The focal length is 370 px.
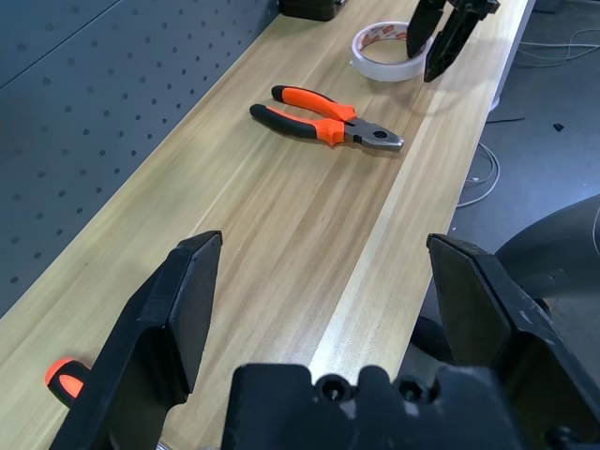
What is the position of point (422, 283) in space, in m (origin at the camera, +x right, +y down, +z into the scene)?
(0.086, 0.040, 0.258)

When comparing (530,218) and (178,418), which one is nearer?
(178,418)

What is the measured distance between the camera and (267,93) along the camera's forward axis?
1.330 feet

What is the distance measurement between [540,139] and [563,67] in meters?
0.36

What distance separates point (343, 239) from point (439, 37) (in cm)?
21.8

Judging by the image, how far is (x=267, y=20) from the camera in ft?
1.57

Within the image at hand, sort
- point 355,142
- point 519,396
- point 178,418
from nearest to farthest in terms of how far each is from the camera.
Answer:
point 519,396, point 178,418, point 355,142

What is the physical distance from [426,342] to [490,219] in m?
0.39

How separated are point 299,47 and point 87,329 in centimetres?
37.6

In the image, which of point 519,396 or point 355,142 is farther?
point 355,142

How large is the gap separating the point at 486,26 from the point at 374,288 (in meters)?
0.36

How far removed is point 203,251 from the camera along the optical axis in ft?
0.37

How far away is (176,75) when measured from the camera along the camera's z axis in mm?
370

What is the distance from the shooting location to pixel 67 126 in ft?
0.94

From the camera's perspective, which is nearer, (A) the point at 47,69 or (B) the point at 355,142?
(A) the point at 47,69

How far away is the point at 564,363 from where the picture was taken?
70 millimetres

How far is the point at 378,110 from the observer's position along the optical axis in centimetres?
36.8

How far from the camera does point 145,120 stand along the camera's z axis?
1.162 feet

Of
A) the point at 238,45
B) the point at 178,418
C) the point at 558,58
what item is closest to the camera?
the point at 178,418

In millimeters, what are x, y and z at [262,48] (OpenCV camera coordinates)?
(-45, -220, 456)

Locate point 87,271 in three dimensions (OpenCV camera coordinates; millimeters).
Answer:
(-174, 37, 305)

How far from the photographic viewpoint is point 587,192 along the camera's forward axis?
952 mm

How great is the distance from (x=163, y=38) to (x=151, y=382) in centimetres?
34.7
